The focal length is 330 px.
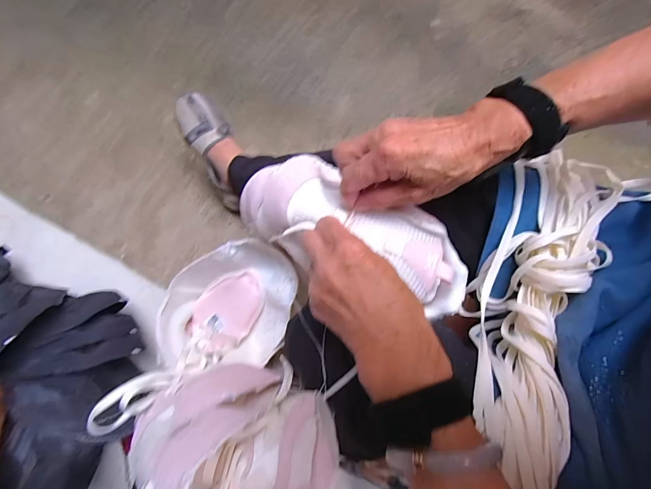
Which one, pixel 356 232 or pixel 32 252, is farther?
pixel 32 252

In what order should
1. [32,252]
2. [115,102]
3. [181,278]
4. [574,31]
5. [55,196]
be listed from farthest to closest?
[574,31], [115,102], [55,196], [32,252], [181,278]

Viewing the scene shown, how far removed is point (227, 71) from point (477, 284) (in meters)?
0.752

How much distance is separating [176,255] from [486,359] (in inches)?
23.45

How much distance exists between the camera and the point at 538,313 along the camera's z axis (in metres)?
0.292

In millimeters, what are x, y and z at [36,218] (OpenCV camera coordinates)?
(-598, -53, 683)

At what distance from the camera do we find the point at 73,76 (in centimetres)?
79.2

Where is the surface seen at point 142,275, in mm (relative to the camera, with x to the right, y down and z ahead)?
(-370, 62, 669)

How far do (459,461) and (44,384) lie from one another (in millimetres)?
570

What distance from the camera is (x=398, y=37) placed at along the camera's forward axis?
0.834 metres

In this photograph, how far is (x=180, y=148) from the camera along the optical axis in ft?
2.432

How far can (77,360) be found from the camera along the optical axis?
490 mm

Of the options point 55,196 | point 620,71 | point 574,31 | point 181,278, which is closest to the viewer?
point 620,71

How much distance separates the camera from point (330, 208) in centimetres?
30.8

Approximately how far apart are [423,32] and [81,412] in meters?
1.050

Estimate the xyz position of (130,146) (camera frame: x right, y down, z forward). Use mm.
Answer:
(-443, -224, 753)

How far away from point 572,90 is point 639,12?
3.481ft

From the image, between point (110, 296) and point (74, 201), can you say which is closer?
point (110, 296)

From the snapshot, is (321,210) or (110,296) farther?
(110,296)

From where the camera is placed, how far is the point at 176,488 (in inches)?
7.80

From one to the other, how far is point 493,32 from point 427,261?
0.852 meters

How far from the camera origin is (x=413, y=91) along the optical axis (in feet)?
2.606

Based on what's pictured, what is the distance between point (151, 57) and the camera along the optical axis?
78.9 centimetres
